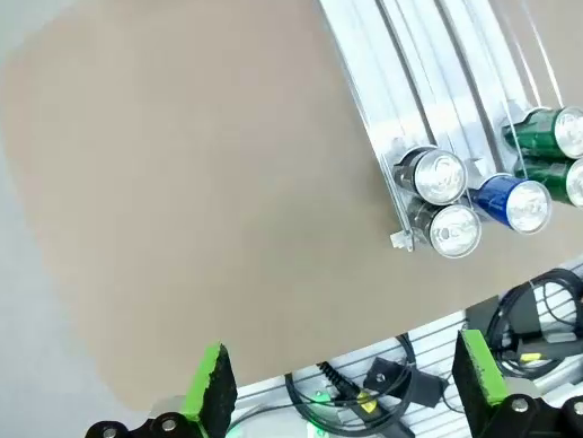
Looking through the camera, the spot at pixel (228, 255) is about 51.4 centimeters away.
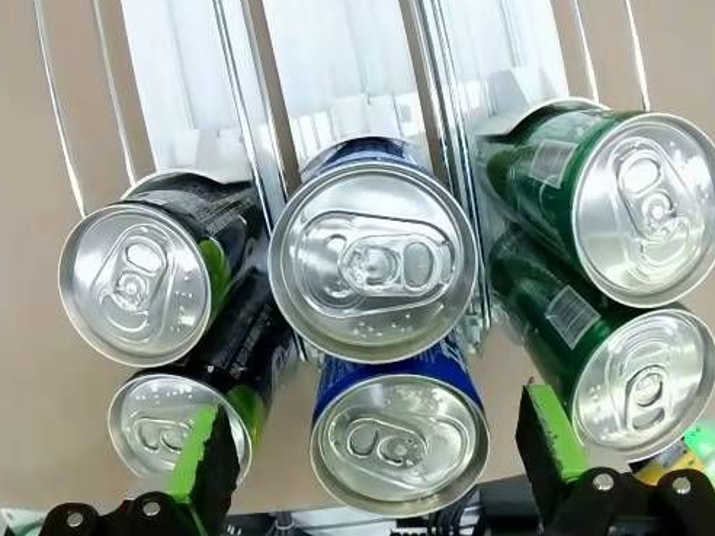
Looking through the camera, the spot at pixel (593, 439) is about 14.0 centimeters away.
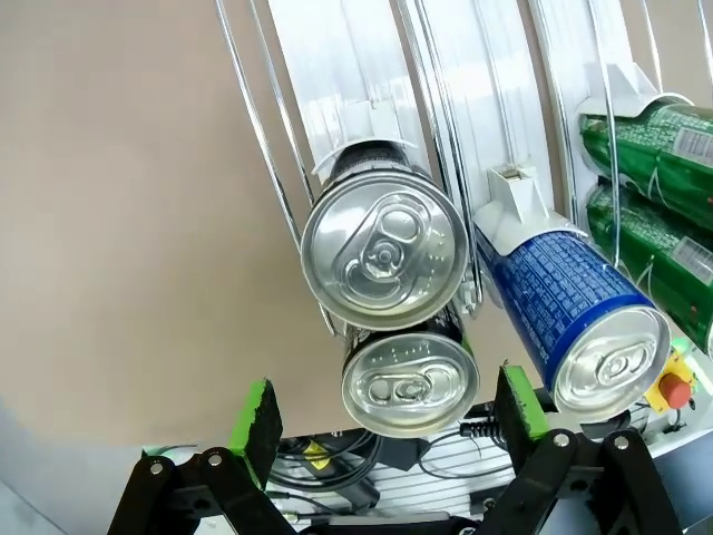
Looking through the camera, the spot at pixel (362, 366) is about 14.2 centimeters away.
